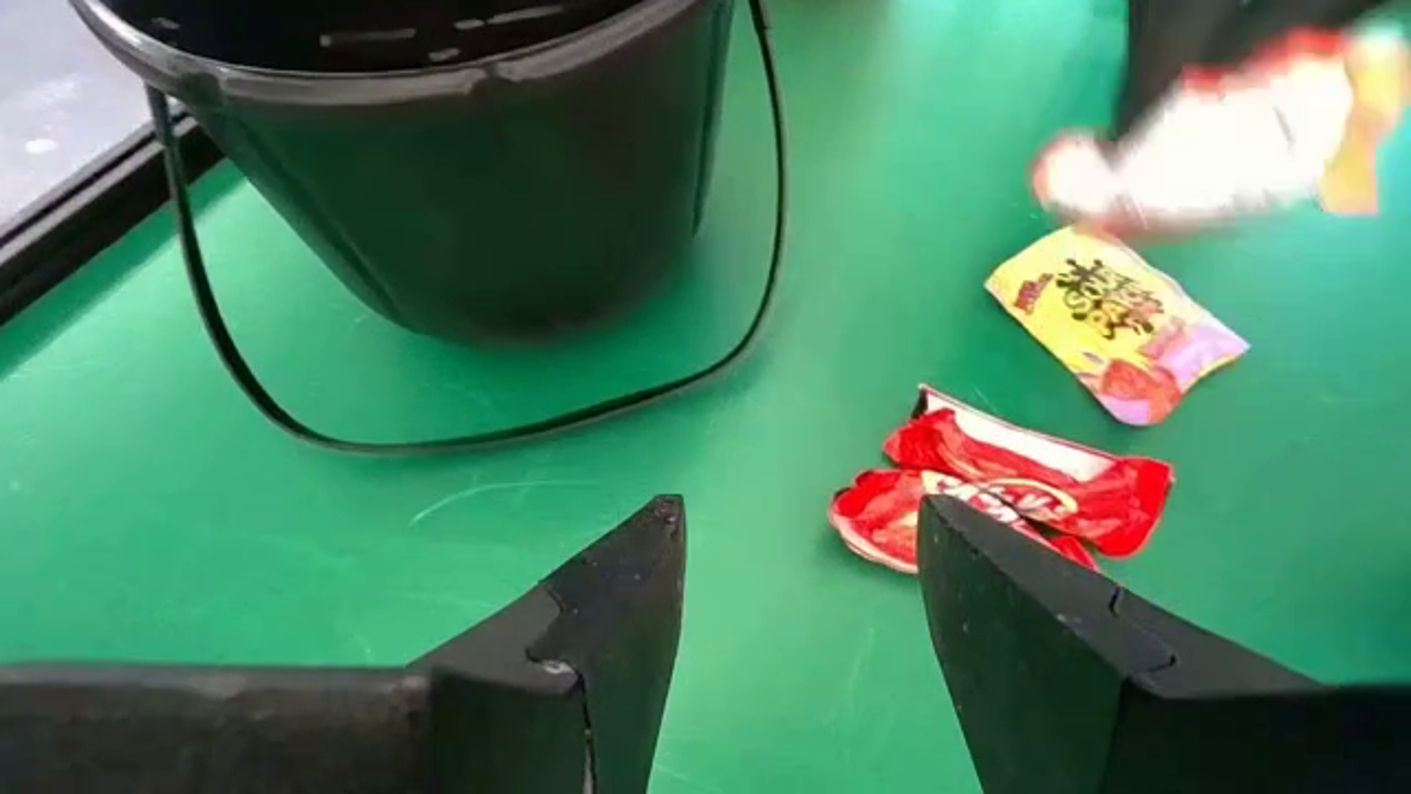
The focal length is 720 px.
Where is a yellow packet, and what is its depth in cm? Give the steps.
Position in the image: (1114, 318)
Opposite edges: (1038, 240), (1188, 387)
Size in the image = sqrt((1188 - 1038)^2 + (387 - 240)^2) = 210 px
Real size: about 8.0 cm
Depth = focal length * real size / size in the image = 720 * 8.0 / 210 = 27.4 cm
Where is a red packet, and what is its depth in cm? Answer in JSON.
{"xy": [1090, 492], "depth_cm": 22.1}
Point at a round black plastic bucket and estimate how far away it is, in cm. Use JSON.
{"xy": [472, 135], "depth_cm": 16.0}
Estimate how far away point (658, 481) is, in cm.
24.8
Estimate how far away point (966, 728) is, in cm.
8.7
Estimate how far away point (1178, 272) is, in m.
0.30
